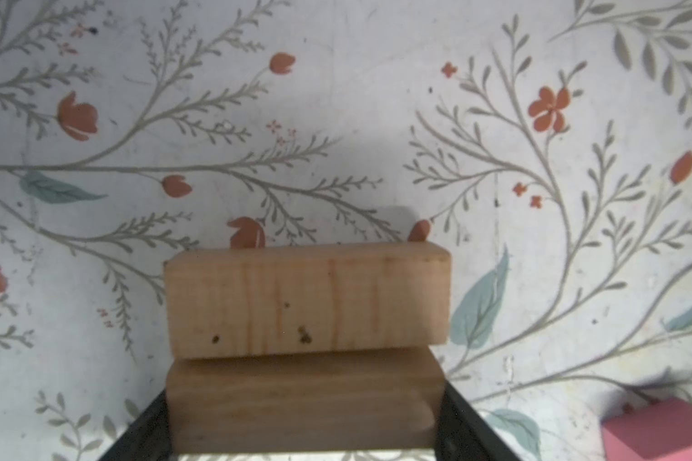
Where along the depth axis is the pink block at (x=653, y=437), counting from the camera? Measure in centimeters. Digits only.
9.8

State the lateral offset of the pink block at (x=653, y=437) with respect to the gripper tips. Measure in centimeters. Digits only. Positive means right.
11.1

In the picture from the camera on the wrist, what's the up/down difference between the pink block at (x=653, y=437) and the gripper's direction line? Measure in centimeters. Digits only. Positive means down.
1.3

